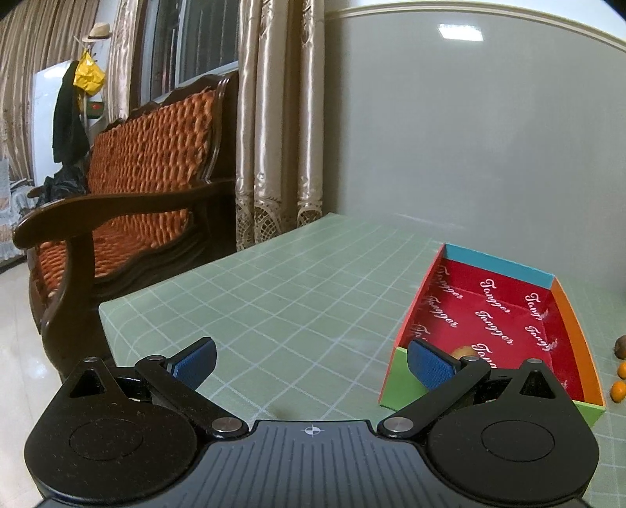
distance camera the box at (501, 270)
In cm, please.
31.9 centimeters.
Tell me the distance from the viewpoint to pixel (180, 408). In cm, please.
6.5 centimeters.
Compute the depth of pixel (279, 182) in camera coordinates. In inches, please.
25.7 inches.
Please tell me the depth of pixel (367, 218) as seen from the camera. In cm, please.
69.7 centimeters.
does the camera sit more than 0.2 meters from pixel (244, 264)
Yes.
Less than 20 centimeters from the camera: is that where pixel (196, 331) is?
No.
